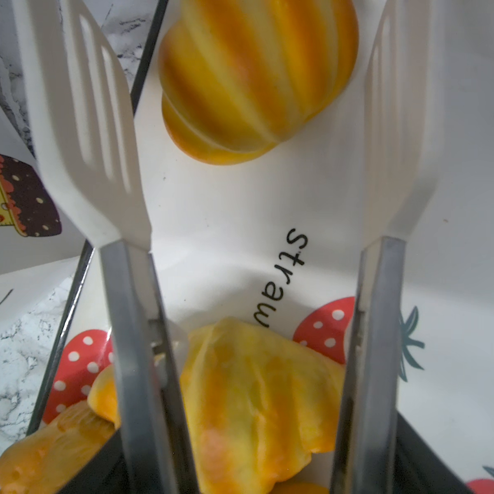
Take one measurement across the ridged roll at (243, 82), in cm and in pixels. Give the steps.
True size ≈ 7.7 cm
Edges: (161, 82), (347, 82)
Apparent size = 347 - 161 = 186 px
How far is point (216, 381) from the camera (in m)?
0.114
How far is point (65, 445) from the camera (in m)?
0.142
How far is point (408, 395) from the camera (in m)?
0.143
